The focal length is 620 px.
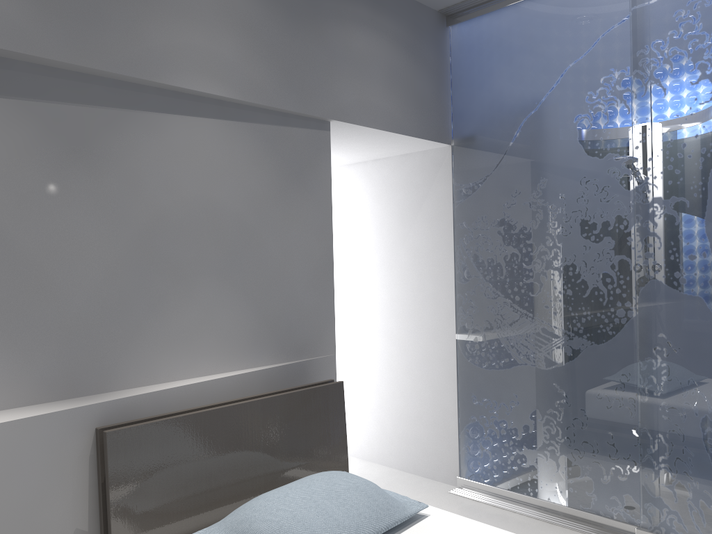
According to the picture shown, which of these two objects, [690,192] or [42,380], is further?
[690,192]

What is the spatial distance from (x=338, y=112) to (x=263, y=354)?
3.86 ft

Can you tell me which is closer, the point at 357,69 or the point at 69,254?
the point at 69,254

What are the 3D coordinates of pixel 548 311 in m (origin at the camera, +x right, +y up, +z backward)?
(0.99, -0.23, -3.16)

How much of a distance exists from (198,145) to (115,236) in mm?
493

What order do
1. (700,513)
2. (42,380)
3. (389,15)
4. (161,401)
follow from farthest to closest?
(389,15), (700,513), (161,401), (42,380)

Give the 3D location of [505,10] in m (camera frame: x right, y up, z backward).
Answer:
(0.80, 1.37, -3.29)

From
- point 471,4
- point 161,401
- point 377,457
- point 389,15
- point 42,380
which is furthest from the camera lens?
point 377,457

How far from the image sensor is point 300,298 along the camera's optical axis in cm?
277

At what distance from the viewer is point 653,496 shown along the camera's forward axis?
279cm

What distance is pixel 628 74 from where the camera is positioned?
2850mm

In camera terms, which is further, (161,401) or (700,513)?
(700,513)

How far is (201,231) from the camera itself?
2.41 meters

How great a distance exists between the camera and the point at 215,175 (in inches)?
97.0

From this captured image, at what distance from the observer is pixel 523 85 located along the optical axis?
127 inches

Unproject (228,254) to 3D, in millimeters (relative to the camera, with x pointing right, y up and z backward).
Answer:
(-518, 49, -2502)

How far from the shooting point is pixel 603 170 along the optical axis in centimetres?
294

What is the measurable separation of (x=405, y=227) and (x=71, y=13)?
7.53ft

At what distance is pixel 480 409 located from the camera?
11.4 ft

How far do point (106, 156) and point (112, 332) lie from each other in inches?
24.2

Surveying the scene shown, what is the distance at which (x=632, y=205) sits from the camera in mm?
2853

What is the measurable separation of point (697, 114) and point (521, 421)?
1710mm

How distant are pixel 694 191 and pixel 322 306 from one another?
1698 millimetres
